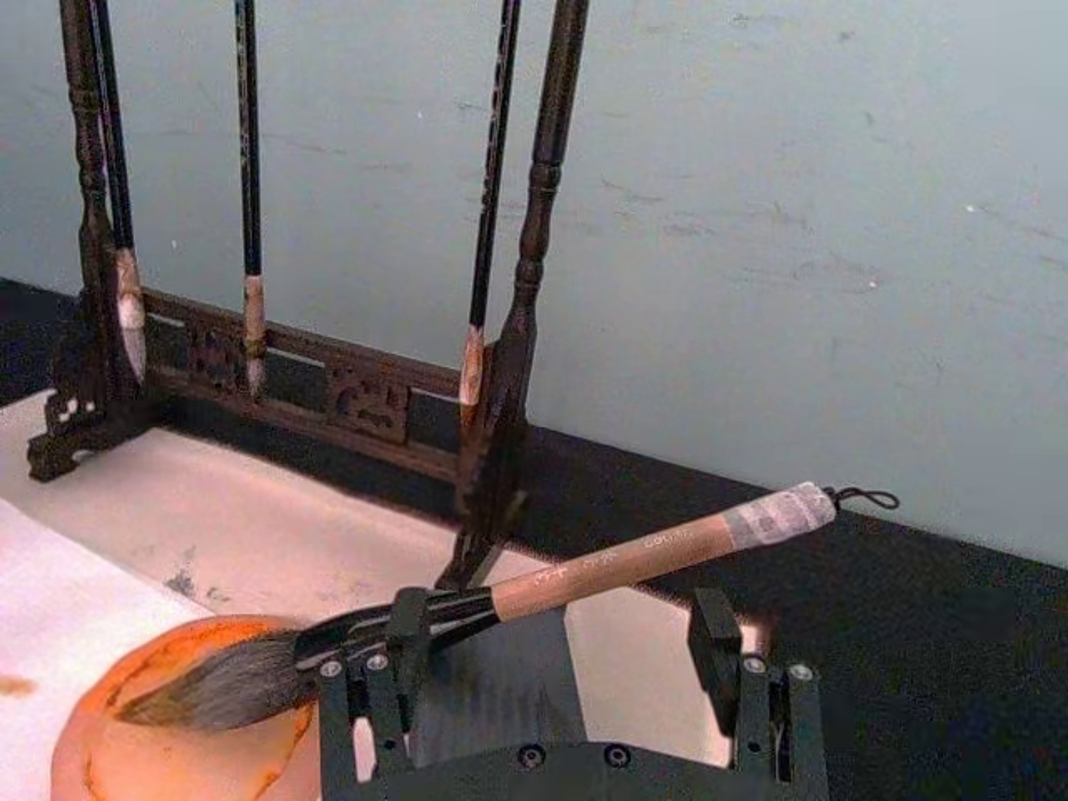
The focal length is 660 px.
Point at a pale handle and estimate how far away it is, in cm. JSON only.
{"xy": [798, 509], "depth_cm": 20.5}
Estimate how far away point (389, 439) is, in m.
0.342
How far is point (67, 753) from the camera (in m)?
0.218
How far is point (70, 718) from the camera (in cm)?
22.8
